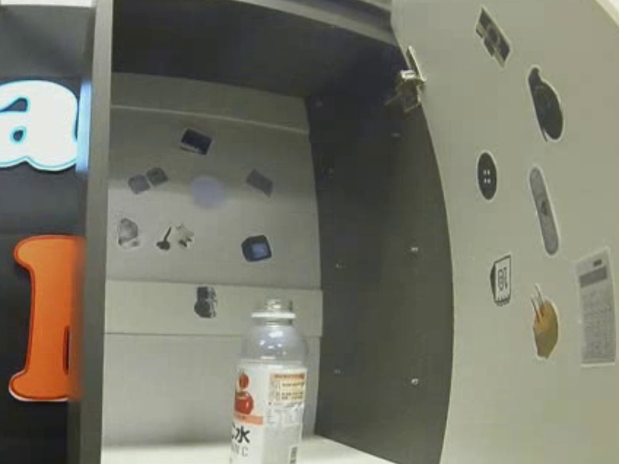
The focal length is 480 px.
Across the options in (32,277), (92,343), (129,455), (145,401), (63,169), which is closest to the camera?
(92,343)

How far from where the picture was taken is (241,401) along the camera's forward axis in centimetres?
38.8

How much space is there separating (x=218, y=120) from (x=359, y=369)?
47.7 centimetres

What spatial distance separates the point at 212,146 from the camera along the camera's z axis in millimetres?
717

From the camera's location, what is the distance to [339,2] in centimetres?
57.2

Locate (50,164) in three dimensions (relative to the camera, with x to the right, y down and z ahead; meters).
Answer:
(-0.469, -0.163, 0.775)

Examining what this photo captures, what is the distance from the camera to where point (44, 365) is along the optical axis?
0.612 m

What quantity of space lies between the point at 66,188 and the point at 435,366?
2.247 ft

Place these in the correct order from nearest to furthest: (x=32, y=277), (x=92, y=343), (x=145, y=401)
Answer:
(x=92, y=343) → (x=145, y=401) → (x=32, y=277)

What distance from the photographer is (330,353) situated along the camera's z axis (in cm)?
67.7

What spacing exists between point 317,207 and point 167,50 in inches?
14.18

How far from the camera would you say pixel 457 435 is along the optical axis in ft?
1.384

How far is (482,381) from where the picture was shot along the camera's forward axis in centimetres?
41.8

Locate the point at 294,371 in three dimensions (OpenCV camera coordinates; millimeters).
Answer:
(-9, 135, 393)

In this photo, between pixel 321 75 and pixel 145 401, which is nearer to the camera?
pixel 145 401

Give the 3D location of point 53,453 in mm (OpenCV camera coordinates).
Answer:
(-392, 410, 588)

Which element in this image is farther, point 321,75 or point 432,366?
point 321,75

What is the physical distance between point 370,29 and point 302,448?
633 millimetres

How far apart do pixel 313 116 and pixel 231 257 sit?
0.336m

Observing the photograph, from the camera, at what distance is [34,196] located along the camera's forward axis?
72.2 centimetres

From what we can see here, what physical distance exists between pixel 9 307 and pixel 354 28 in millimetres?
710

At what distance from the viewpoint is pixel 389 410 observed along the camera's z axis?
536 millimetres

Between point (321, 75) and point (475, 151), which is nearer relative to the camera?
point (475, 151)
